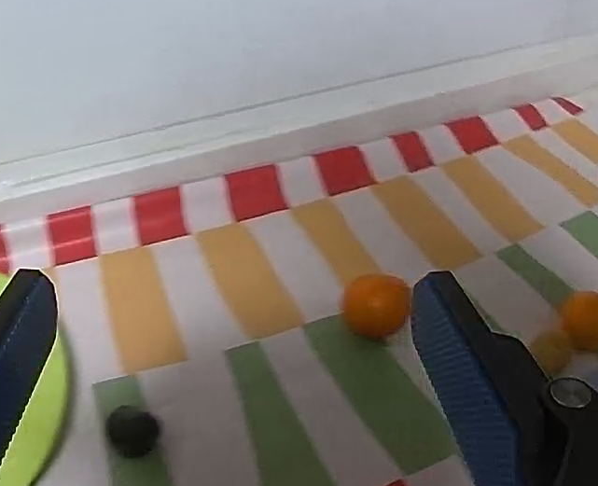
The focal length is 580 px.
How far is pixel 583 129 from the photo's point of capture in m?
0.512

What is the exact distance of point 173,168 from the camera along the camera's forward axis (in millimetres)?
410

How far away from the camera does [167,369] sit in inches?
12.48

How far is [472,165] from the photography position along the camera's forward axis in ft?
1.551

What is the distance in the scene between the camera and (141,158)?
0.403 meters

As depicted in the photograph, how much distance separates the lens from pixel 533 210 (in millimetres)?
427

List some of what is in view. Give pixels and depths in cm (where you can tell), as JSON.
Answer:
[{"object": "dark fruit", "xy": [132, 430], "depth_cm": 26.3}, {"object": "orange fruit", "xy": [375, 305], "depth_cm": 31.9}, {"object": "lime green plate", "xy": [43, 389]}]

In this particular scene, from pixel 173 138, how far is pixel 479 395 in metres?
0.360

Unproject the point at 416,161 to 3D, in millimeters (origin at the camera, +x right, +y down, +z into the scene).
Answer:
(99, -66, 473)

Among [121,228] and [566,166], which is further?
[566,166]

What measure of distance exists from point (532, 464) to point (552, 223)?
380mm

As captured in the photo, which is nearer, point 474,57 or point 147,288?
point 147,288

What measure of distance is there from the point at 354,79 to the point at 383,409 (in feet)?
0.891

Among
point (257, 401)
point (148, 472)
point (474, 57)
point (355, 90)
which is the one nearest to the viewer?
point (148, 472)

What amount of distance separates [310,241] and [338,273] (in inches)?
1.50

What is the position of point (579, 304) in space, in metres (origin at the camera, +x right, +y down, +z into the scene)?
(0.168, 0.043, 0.316)

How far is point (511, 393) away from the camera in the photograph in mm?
83

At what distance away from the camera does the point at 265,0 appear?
14.87 inches
